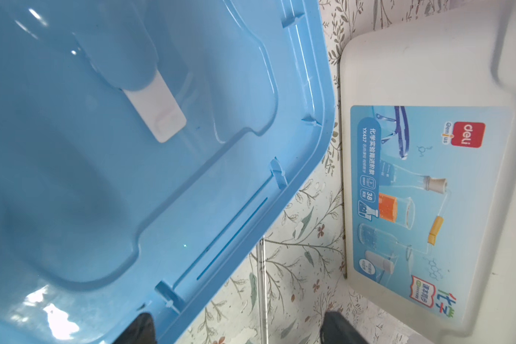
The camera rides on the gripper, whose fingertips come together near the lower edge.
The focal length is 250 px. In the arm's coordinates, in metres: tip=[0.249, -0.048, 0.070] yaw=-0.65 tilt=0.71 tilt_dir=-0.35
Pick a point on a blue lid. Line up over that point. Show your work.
Blue lid: at (76, 224)
Going straight down, the gripper lands at: (168, 256)
Error right in the picture ≈ -0.040 m
Error up in the picture ≈ 0.030 m
Picture right, in the arm's axes = (cos(yaw), sin(yaw)) = (cos(-0.65), sin(-0.65)) = (0.796, -0.605)
Picture up, in the arm's axes = (-sin(yaw), cos(yaw)) = (0.605, 0.796)
Move = error right × picture right + error up × picture up = -0.040 × (0.796, -0.605) + 0.030 × (0.605, 0.796) = (-0.014, 0.048) m
Goal = tip + move = (0.249, -0.048) + (-0.014, 0.048) = (0.235, 0.000) m
Distance to move = √((-0.014)² + 0.048²) = 0.050 m
Lined up to begin with (within 0.02 m)? 0.050 ≥ 0.02, so no
